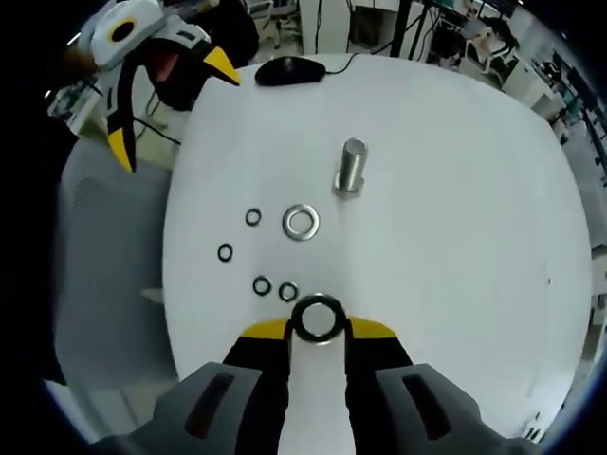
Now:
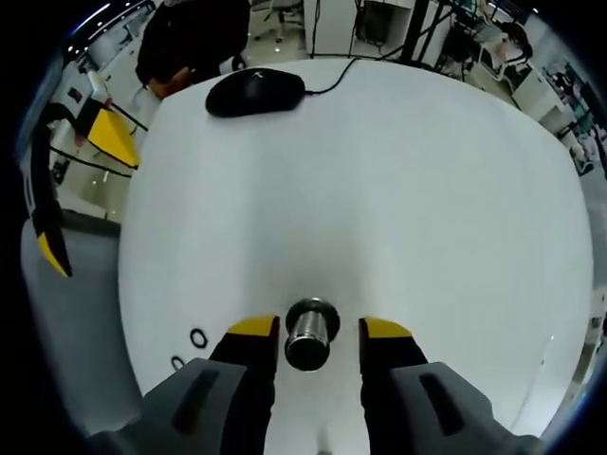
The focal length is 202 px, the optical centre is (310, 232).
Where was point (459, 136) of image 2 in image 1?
[432, 97]
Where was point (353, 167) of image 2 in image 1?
[360, 110]
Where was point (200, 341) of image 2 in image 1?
[251, 224]
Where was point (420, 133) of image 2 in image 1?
[403, 95]
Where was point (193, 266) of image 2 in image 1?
[251, 168]
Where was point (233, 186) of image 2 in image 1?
[282, 120]
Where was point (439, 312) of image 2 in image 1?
[435, 193]
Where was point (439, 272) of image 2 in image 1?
[428, 167]
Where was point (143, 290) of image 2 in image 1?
[195, 199]
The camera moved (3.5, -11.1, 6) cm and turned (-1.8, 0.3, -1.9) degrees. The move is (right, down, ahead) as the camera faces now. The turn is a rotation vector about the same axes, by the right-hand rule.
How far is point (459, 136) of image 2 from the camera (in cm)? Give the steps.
Same point in image 1: (432, 97)
Lens distortion: too large to triangulate
Estimated depth ≈ 16.5 cm
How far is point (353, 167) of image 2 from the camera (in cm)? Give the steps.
Same point in image 1: (360, 110)
Lens distortion: too large to triangulate
Estimated depth ≈ 16.0 cm
